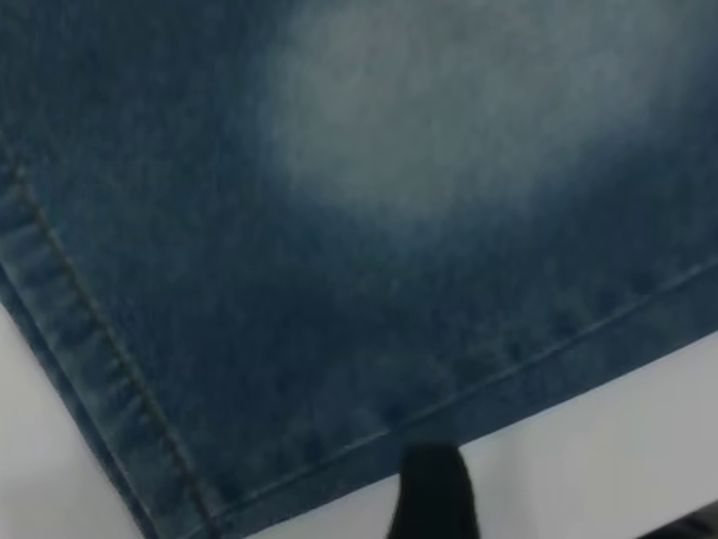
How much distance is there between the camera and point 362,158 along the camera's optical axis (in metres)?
0.276

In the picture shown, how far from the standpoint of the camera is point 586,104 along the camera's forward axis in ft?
0.928

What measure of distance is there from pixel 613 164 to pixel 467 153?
0.041m

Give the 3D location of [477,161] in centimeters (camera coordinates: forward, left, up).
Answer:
(28.0, -3.2, 2.9)

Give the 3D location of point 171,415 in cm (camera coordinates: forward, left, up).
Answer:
(26.8, 4.9, -3.9)

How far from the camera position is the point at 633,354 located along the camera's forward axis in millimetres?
286

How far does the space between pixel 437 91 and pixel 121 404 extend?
0.119m

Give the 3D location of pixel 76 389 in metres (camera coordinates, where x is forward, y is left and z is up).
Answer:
(0.268, 0.074, -0.032)

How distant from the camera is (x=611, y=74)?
283 millimetres

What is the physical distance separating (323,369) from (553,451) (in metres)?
0.068

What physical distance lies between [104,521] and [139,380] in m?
0.039

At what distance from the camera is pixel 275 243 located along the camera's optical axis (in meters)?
0.273

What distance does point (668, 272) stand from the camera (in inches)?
11.30

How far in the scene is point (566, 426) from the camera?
285 mm

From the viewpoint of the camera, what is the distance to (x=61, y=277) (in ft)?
0.878

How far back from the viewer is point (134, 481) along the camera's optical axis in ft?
0.881

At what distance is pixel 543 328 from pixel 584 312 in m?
0.013
